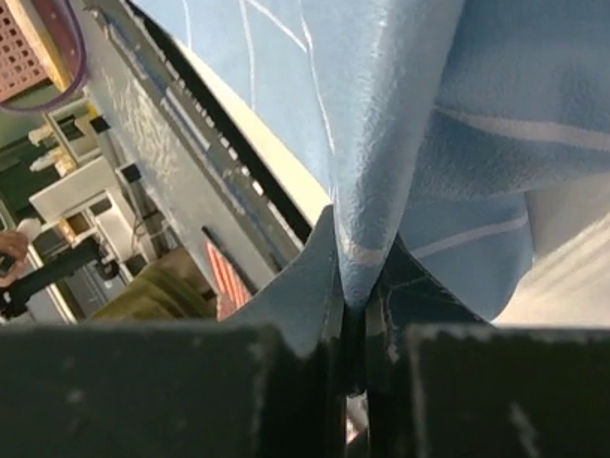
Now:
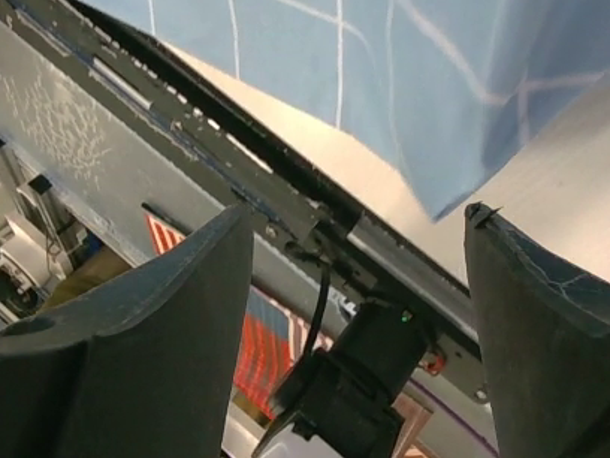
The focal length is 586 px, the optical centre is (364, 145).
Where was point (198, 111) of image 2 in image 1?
[245, 170]
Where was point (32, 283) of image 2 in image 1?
[115, 256]
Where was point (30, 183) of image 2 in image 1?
[125, 169]
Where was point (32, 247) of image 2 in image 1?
[121, 224]
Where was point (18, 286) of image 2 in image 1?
[104, 256]
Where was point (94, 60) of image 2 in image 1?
[167, 89]
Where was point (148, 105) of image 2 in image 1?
[207, 146]
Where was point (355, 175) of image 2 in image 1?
hidden
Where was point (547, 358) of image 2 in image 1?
on the gripper
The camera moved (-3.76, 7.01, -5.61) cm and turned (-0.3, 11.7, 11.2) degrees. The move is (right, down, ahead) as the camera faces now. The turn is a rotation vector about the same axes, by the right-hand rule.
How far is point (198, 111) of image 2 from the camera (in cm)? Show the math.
Same point in image 1: (245, 170)
Lens distortion: small
With the camera's turn undone = (245, 170) rotated by (0.3, -11.7, -11.2) degrees = (121, 205)
Shift in y = 205 - 111 = 94 px
Pixels from centre = 205 - 145 = 60 px
Depth = (focal length * move down - pixels from centre * move ahead) / shift = (586 * 7.01 - 60 * (-5.61)) / 94 = (4107.86 - (-336.6)) / 94 = 4444.46 / 94 = 47.3 cm
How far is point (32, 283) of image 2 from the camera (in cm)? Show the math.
Same point in image 1: (115, 256)
Lens distortion: small
With the camera's turn undone = (115, 256) rotated by (0.3, -11.7, -11.2) degrees = (-10, 329)
Shift in y = 329 - 283 = 46 px
Pixels from centre = 329 - 145 = 184 px
Depth = (focal length * move down - pixels from centre * move ahead) / shift = (586 * 7.01 - 184 * (-5.61)) / 46 = (4107.86 - (-1032.24)) / 46 = 5140.1 / 46 = 111.7 cm
